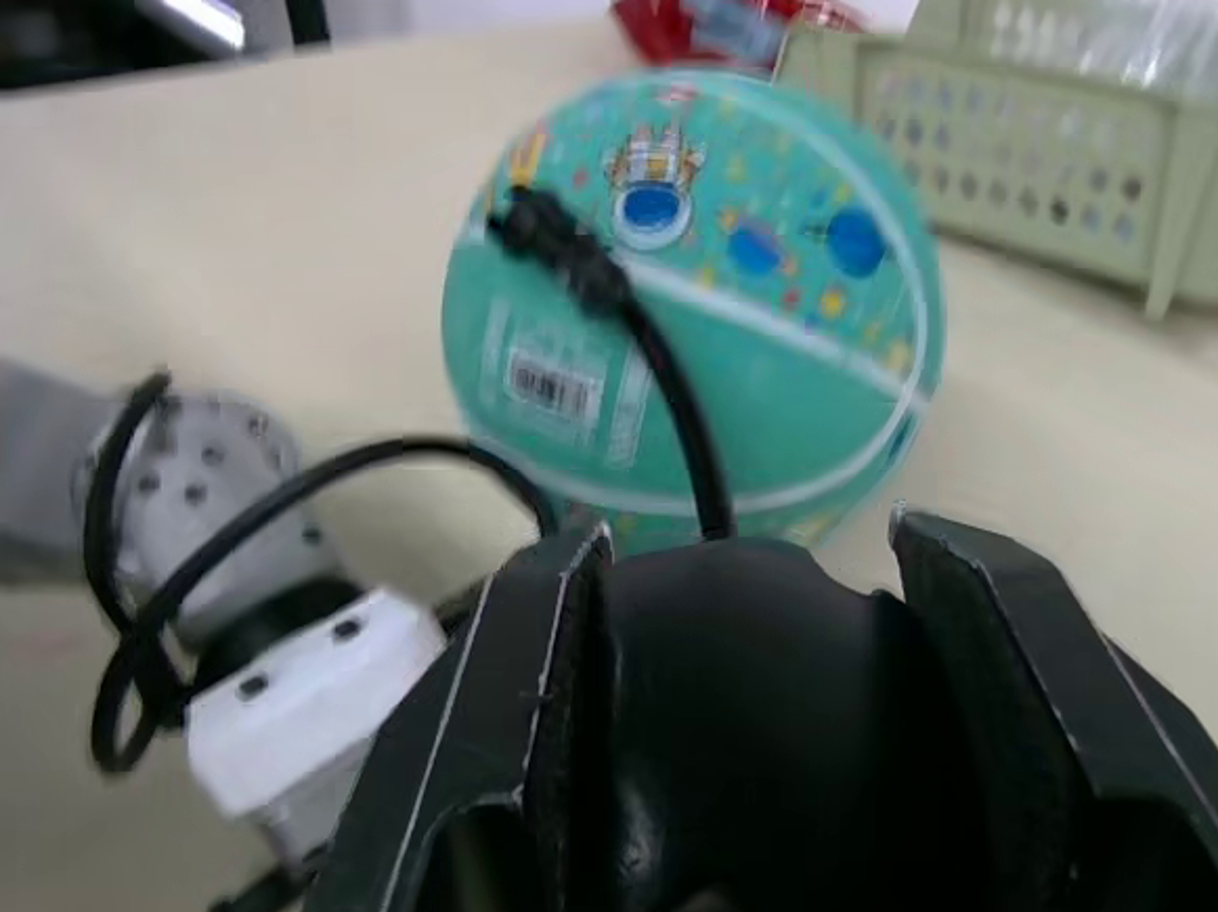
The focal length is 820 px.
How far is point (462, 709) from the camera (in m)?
0.062
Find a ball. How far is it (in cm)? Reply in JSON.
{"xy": [762, 221], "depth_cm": 22.0}
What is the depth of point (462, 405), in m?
0.257
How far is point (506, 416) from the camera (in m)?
0.239
